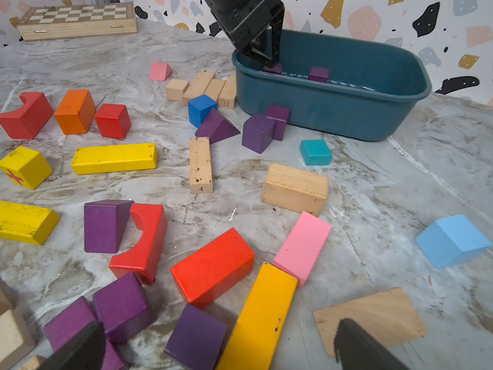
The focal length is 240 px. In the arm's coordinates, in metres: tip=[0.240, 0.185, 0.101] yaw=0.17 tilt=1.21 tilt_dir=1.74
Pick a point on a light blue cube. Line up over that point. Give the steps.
Light blue cube: pixel (450, 242)
Going straight down, the gripper lands at: (223, 368)
Gap right in the image ≈ 0.184 m
Gap up in the image ≈ 0.079 m
Image right, in the arm's axes = (cos(yaw), sin(yaw)) = (cos(0.17), sin(0.17)) = (0.986, 0.169)
Image up, in the arm's axes = (-sin(yaw), cos(yaw)) = (-0.169, 0.986)
Move = gap right × image right + gap up × image up = 0.184 × (0.986, 0.169) + 0.079 × (-0.169, 0.986) = (0.168, 0.109) m
Goal = tip + move = (0.240, 0.185) + (0.168, 0.109) = (0.408, 0.294) m
Distance to move = √(0.168² + 0.109²) = 0.200 m
Lined up to begin with (within 0.02 m)? 0.200 ≥ 0.02, so no
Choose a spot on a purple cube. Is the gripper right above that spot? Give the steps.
Purple cube: pixel (197, 338)
Going straight down, the gripper lands at: (223, 368)
Gap right in the image ≈ -0.016 m
Gap up in the image ≈ 0.012 m
Image right, in the arm's axes = (cos(yaw), sin(yaw)) = (cos(0.17), sin(0.17)) = (0.986, 0.169)
Image up, in the arm's axes = (-sin(yaw), cos(yaw)) = (-0.169, 0.986)
Move = gap right × image right + gap up × image up = -0.016 × (0.986, 0.169) + 0.012 × (-0.169, 0.986) = (-0.018, 0.009) m
Goal = tip + move = (0.240, 0.185) + (-0.018, 0.009) = (0.222, 0.194) m
Distance to move = √((-0.018)² + 0.009²) = 0.02012 m
Lined up (within 0.02 m)? 0.02012 ≥ 0.02, so no
